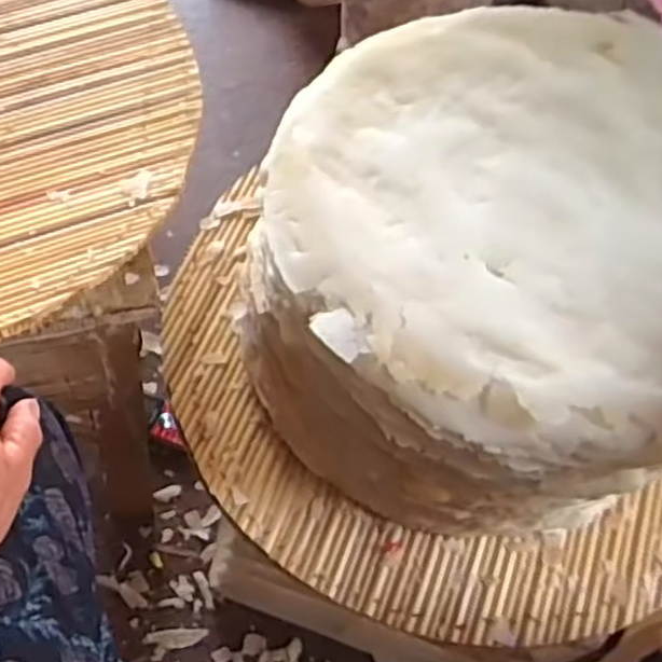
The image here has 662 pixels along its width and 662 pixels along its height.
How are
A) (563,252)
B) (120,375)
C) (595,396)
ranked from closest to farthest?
(595,396), (563,252), (120,375)

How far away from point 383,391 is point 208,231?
0.339 m

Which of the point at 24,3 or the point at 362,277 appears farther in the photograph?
the point at 24,3

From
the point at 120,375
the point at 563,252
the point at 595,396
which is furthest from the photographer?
the point at 120,375

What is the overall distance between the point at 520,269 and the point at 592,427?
0.110m

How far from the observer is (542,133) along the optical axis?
623 millimetres

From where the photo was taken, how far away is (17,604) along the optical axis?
1.409ft

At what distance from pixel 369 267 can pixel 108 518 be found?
1.759 ft

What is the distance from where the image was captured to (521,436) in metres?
0.512

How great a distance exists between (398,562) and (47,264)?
1.165 ft

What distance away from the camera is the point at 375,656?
2.928 feet

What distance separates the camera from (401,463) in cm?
60.1

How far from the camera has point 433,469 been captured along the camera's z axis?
1.941ft

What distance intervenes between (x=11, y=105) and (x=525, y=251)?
382 millimetres

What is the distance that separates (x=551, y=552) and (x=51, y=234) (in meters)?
0.454

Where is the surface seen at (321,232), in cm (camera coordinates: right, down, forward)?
(-0.9, -6.6, 55.4)

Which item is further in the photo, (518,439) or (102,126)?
(102,126)

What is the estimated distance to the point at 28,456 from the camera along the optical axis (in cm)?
43.8

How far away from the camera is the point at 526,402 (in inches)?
19.77

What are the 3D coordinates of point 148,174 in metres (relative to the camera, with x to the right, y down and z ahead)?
(-0.130, -0.111, 0.558)

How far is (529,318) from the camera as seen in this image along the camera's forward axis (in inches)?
21.23

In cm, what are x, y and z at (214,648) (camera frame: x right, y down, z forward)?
(-13.0, 34.7, 87.2)

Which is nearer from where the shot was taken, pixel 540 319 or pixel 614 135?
pixel 540 319
